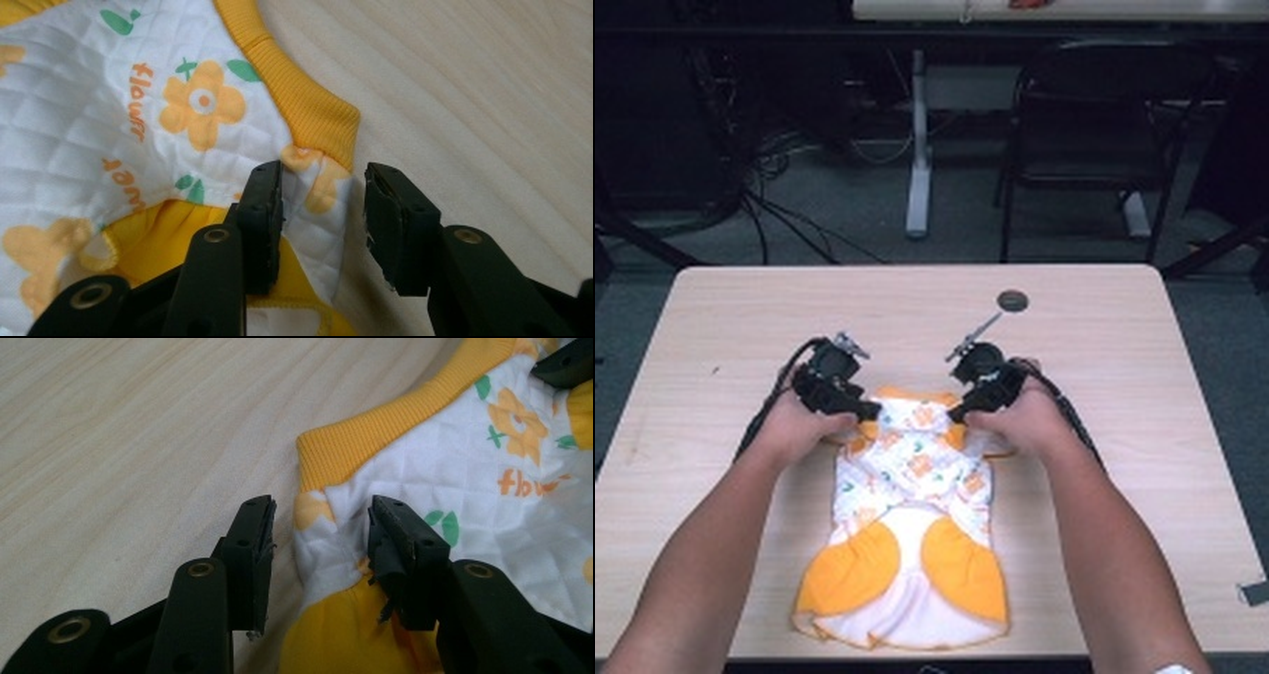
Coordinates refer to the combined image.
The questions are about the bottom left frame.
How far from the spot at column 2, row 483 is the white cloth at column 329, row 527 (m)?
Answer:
Estimated: 0.129 meters.
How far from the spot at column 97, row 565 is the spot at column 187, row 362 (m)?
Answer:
Estimated: 0.094 meters.
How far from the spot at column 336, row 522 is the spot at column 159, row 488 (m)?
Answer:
Estimated: 0.072 meters.
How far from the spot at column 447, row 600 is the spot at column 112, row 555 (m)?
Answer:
Estimated: 0.111 meters.
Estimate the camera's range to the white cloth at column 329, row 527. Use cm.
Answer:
It's 9.1 centimeters away.
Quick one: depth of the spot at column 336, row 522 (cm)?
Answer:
Close to 9.2 centimeters.
